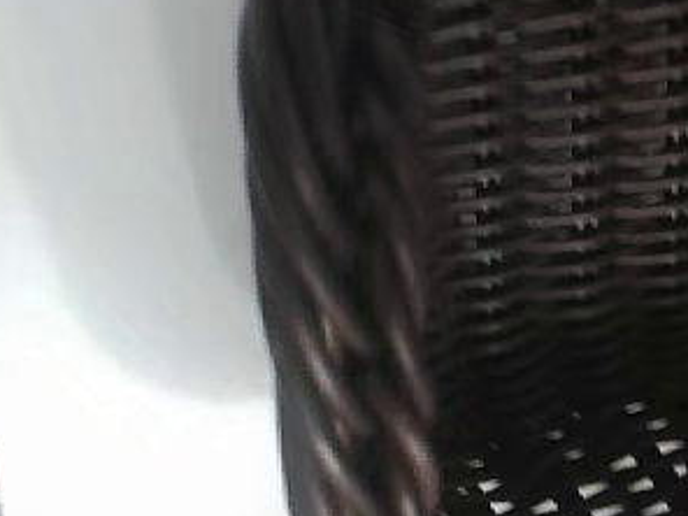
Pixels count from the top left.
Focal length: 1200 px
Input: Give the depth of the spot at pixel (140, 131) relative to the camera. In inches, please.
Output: Estimated at 8.6 inches.
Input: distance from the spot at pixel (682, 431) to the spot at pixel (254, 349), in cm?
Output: It comes to 9.7 centimeters.
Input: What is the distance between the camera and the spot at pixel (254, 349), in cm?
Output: I'd estimate 24.3 centimeters.
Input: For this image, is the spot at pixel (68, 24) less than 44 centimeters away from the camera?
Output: yep
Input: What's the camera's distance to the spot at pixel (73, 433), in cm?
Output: Approximately 23.5 centimeters.
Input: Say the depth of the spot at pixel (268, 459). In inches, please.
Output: Roughly 10.0 inches from the viewpoint.
